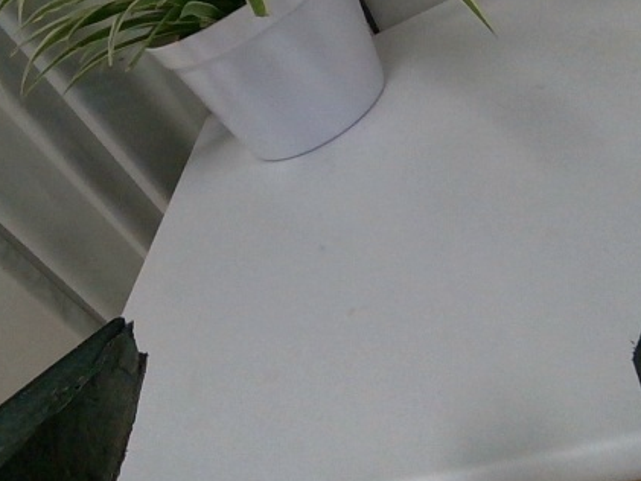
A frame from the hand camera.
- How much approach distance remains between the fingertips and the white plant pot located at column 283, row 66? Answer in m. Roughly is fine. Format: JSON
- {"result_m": 0.37}
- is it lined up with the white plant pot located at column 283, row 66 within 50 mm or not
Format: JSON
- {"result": false}
